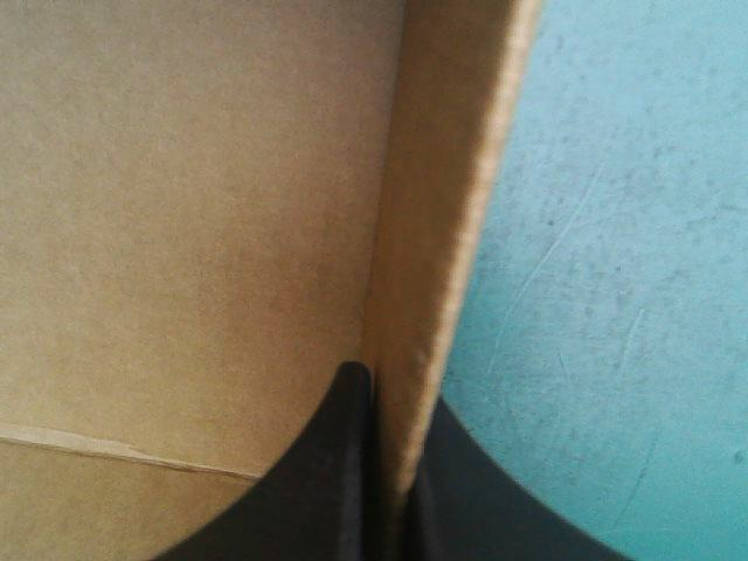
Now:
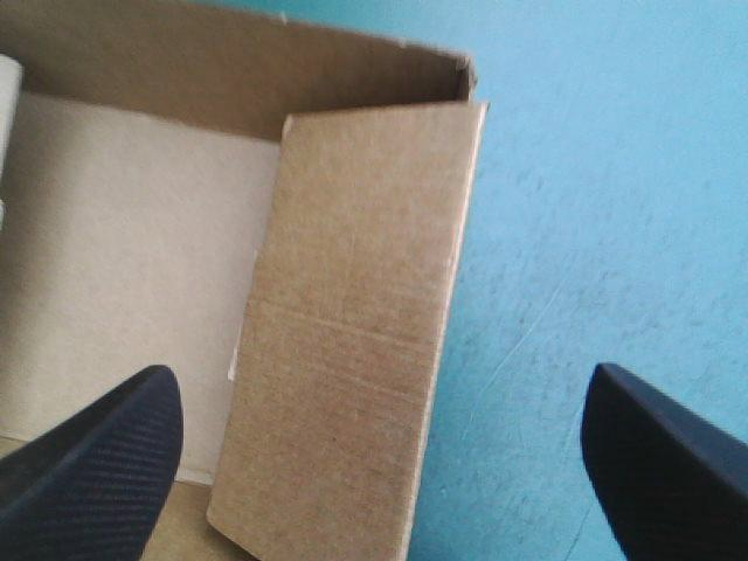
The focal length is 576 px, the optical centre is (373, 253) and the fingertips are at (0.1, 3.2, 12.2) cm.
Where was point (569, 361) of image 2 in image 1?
[618, 266]
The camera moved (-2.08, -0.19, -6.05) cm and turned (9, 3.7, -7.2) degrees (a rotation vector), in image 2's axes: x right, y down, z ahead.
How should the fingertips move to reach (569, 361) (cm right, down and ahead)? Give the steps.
In image 1: (618, 266)
Lens distortion: small
Corrected for the turn = (618, 266) rotated by (-9, -3.7, 7.2) degrees = (570, 384)
Shift in y = 384 - 361 = 23 px
Pixels from centre = 384 - 253 = 131 px
Depth = (focal length * move down - pixels from centre * move ahead) / shift = (576 * (-0.19) - 131 * (-6.05)) / 23 = (-109.44 - (-792.55)) / 23 = 683.11 / 23 = 29.7 cm
Right of the camera = (x - centre x) * depth / focal length = (569 - 373) * 29.7 / 576 = 10.1 cm
Down from the camera = (y - centre y) * depth / focal length = (361 - 253) * 29.7 / 576 = 5.6 cm
From the fingertips = (right, down, depth) - fingertips = (10.1, 5.6, 29.7) - (0.1, 3.2, 12.2) = (10.0, 2.4, 17.5) cm
Between the fingers? no
